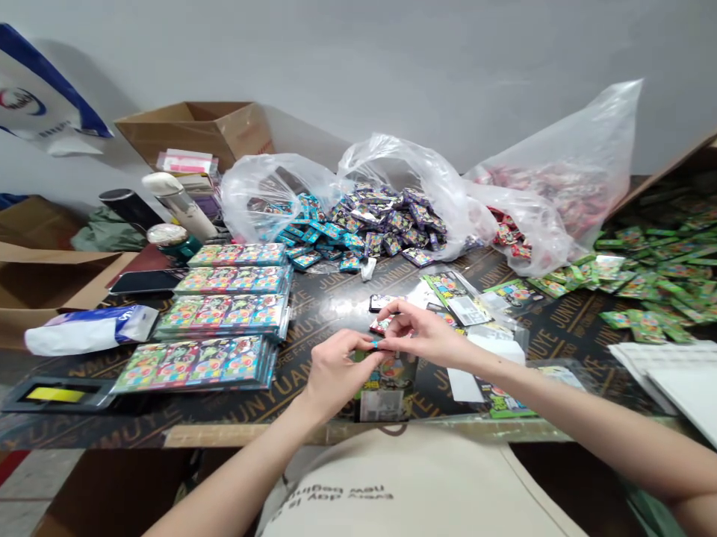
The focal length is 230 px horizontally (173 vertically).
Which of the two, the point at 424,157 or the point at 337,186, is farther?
the point at 337,186

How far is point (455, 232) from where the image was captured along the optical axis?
0.59 meters

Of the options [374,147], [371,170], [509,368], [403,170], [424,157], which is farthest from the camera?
[403,170]

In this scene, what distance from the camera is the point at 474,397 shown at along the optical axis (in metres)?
0.40

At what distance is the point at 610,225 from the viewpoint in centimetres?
64.6

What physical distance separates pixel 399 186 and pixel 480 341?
2.125ft

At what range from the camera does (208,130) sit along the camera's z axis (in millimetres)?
611

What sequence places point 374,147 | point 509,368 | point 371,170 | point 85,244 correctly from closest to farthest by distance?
point 509,368, point 374,147, point 371,170, point 85,244

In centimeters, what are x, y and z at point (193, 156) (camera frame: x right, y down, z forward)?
(-45.9, -41.8, 65.2)

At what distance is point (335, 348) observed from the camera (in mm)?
259

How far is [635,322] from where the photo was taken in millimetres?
498

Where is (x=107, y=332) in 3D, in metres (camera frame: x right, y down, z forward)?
(-0.447, 0.151, 0.420)

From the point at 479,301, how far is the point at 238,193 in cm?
63.6

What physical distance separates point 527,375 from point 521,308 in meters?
0.38

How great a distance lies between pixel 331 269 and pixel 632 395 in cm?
65.8

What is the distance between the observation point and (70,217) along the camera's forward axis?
128.0 centimetres

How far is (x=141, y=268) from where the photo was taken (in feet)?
2.04

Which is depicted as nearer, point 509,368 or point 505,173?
point 509,368

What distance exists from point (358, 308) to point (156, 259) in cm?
58.7

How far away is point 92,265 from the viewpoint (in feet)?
3.26

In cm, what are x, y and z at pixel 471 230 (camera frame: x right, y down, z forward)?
(29.6, -13.0, 61.0)

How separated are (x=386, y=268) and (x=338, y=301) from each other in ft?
0.59

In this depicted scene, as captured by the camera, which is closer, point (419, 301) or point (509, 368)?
point (509, 368)
